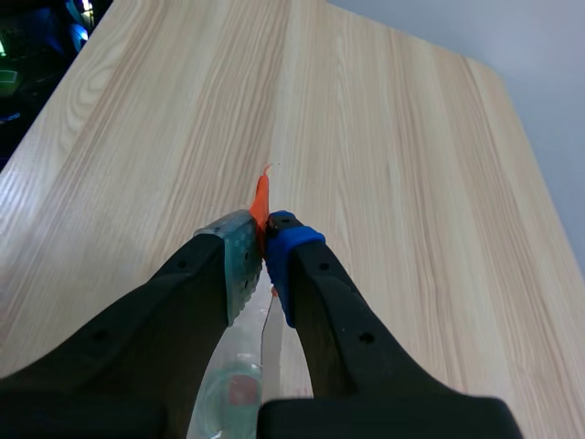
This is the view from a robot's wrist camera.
**Question:** Which one is deeper in the image, the surface at column 300, row 267 or the surface at column 502, row 322?
**Answer:** The surface at column 502, row 322.

**Question:** distance camera the surface at column 282, row 151
**Answer:** 14.5 inches.

**Question:** From this vantage point, how far off is the surface at column 408, row 240?
**Answer:** 14.3 inches.

**Question:** What depth does the camera see the surface at column 443, row 222 at?
**Answer:** 15.4 inches.

**Question:** What's the depth to the surface at column 412, row 198?
**Answer:** 15.6 inches.

**Question:** Distance from the surface at column 300, row 267 to the surface at column 153, row 100?
**Answer:** 12.6 inches.

**Question:** What's the camera depth reading for the surface at column 153, row 100?
**Answer:** 13.7 inches.

**Question:** How far would I have to move to get from the surface at column 443, row 222 to the surface at column 282, row 151 in a straight line?
**Answer:** 7.5 inches.

